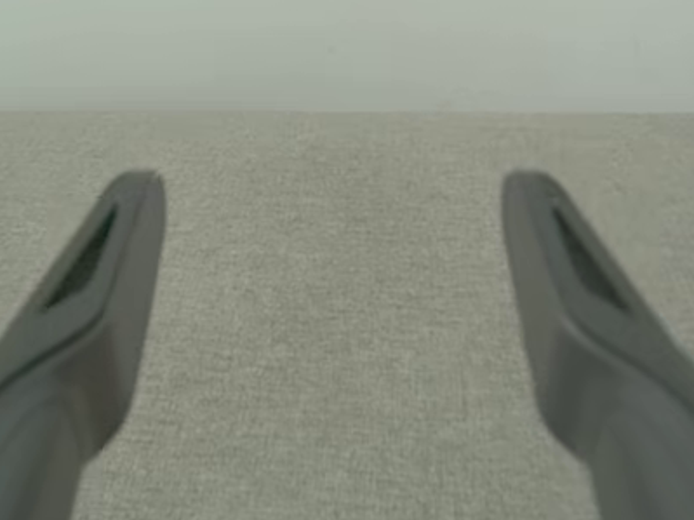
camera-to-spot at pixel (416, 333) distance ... 34.0cm.
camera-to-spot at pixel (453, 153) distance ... 45.7cm.
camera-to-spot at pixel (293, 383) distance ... 32.2cm.
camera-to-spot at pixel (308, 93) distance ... 69.5cm.
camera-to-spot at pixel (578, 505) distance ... 28.2cm.
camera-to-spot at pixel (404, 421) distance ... 30.8cm.
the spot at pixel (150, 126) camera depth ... 50.9cm.
